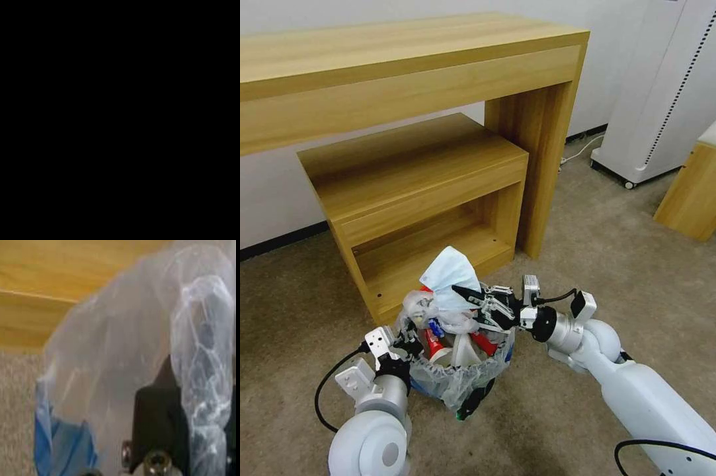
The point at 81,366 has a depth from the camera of 17.1 centimeters.
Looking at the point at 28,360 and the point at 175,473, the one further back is the point at 28,360.
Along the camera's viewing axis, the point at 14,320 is 45.8 centimeters out.
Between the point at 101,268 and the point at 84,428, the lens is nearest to the point at 84,428.
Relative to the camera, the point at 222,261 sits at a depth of 12.1 centimeters.
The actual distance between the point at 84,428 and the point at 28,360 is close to 35.2 centimeters.
